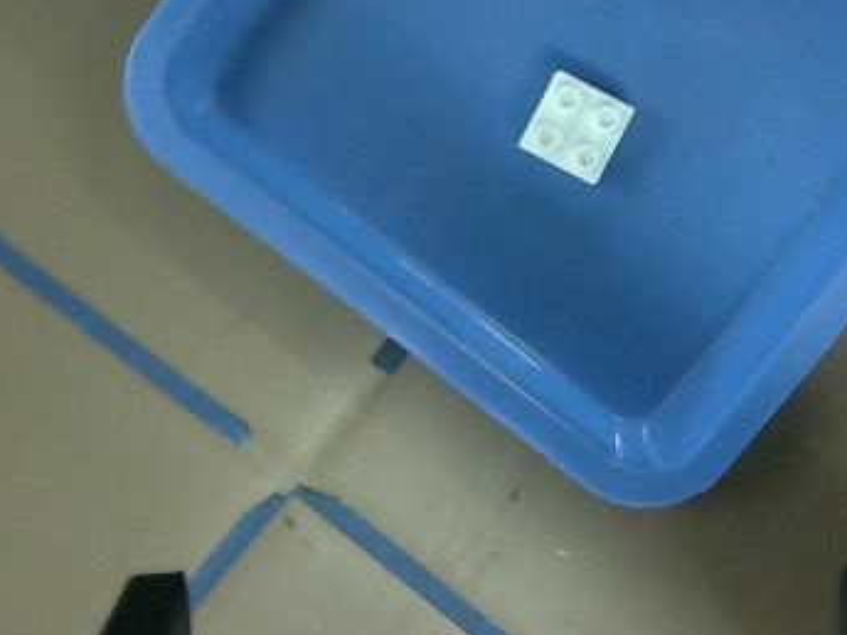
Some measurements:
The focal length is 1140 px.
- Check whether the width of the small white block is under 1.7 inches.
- yep
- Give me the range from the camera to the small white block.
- 16.4 inches
